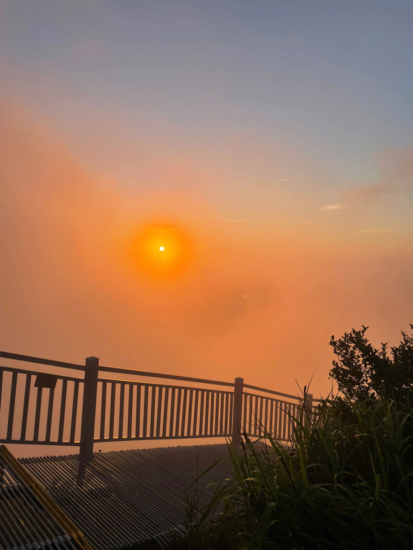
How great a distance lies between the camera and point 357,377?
4.95 meters

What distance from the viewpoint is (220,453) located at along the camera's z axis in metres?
7.95

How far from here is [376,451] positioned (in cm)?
307

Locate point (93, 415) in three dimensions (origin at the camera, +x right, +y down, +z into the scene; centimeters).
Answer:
(-166, 206, 689)

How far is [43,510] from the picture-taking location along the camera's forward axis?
3.75 m

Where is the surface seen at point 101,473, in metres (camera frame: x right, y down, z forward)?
(-1.25, 2.37, 5.61)

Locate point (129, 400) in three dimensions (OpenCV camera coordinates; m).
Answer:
(-1.20, 1.97, 7.39)

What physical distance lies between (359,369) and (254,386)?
526 centimetres

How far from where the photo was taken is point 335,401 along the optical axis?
184 inches

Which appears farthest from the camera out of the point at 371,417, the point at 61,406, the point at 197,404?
the point at 197,404

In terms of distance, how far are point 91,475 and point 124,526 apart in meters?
1.53

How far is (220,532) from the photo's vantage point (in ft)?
11.0

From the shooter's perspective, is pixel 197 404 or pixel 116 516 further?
pixel 197 404

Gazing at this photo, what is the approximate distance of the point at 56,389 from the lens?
6578 millimetres

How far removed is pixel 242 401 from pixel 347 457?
6.70 metres

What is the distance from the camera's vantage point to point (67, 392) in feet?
21.9

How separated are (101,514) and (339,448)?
7.49ft

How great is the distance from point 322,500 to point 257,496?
1.32 feet

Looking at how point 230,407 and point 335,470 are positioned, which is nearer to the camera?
point 335,470

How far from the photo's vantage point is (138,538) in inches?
151

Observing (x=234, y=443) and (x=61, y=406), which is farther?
(x=234, y=443)

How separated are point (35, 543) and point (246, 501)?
152 centimetres

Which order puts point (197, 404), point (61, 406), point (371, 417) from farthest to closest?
1. point (197, 404)
2. point (61, 406)
3. point (371, 417)
